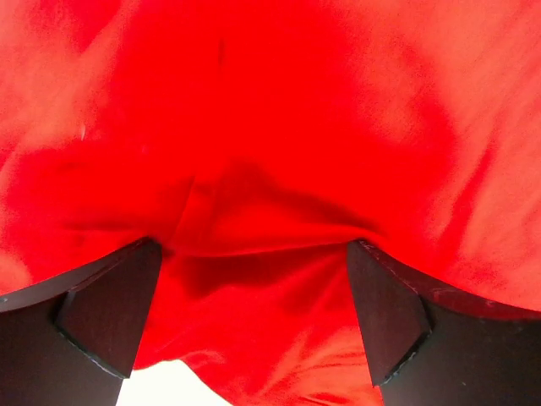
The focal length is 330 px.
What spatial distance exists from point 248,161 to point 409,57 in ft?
0.217

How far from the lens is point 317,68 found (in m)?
0.114

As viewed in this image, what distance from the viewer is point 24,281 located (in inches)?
5.72

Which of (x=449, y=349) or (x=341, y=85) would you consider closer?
(x=449, y=349)

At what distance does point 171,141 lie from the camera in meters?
0.126

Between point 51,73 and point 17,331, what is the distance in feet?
0.298

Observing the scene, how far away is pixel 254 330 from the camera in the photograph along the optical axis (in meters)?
0.163

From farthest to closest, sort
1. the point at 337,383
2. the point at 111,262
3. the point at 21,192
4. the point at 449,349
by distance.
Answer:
the point at 337,383 → the point at 21,192 → the point at 111,262 → the point at 449,349

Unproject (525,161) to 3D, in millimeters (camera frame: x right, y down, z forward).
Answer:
(99, -17, 124)

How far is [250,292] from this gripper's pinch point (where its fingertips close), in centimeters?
2.4

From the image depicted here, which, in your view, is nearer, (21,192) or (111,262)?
(111,262)

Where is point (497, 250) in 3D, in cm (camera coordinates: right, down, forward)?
(10.4, 2.0, 14.7)

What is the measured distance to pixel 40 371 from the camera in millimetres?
73

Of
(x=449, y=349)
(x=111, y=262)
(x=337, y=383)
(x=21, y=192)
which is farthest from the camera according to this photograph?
(x=337, y=383)

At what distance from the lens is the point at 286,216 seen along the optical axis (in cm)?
14.1

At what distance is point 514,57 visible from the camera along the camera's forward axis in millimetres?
106

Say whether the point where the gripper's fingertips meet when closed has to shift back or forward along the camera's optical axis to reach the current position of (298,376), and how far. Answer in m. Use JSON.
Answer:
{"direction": "forward", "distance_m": 0.029}

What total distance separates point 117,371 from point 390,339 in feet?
0.286

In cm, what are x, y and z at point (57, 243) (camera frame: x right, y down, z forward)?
(-8.8, 1.6, 14.1)

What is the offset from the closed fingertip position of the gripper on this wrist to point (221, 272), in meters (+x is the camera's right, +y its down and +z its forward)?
(-0.014, 0.014, 0.006)

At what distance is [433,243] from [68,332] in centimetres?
13.8

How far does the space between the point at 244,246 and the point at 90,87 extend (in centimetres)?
8.5

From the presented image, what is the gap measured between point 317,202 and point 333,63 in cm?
5.4

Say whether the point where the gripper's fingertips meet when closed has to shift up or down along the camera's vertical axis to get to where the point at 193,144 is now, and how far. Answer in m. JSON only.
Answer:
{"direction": "up", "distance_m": 0.041}

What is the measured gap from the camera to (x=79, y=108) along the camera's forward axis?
11.9 cm

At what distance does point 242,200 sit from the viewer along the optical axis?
0.139m

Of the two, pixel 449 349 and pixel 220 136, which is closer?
pixel 449 349
